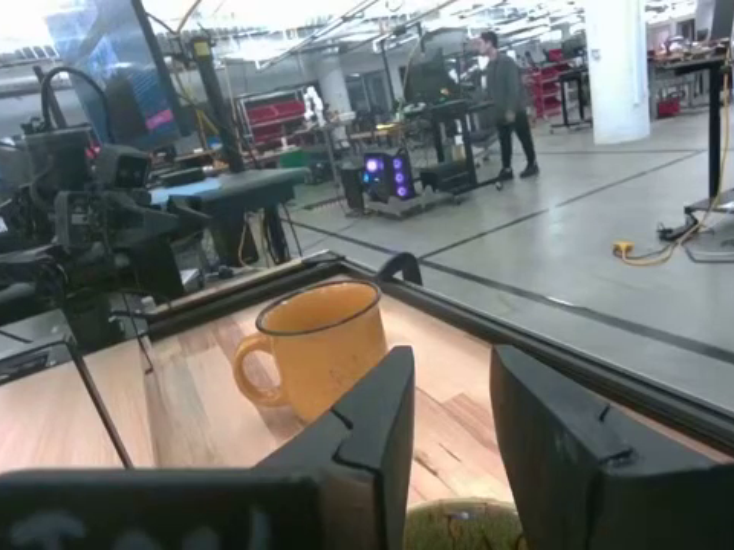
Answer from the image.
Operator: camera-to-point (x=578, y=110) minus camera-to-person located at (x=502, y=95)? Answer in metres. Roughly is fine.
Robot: 0.9 meters
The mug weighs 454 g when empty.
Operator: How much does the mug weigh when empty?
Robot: The mug weighs 454 g when empty.
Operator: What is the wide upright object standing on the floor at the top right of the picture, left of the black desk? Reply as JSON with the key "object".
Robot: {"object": "white pillar"}
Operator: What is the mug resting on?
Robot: A light wooden tabletop
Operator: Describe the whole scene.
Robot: An orange-yellow mug with a dark rim sits on a wooden tabletop, with dark gripper fingers in the foreground. Behind it is a large, bright workshop with a grey floor, desks, cables and electronic equipment. Someone in dark clothes is standing in the background near a desk.
